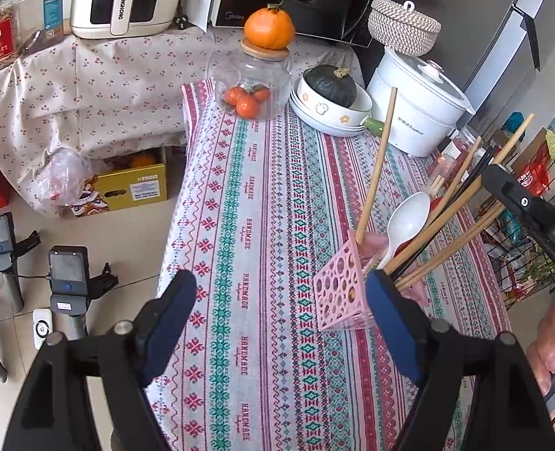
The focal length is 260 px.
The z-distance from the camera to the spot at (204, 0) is 13.9 in.
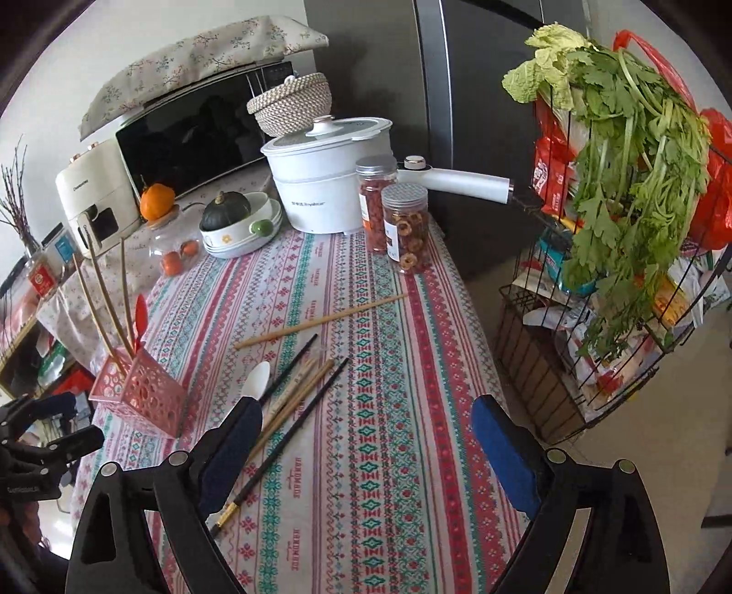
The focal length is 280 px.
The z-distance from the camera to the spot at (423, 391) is 10.8 in.
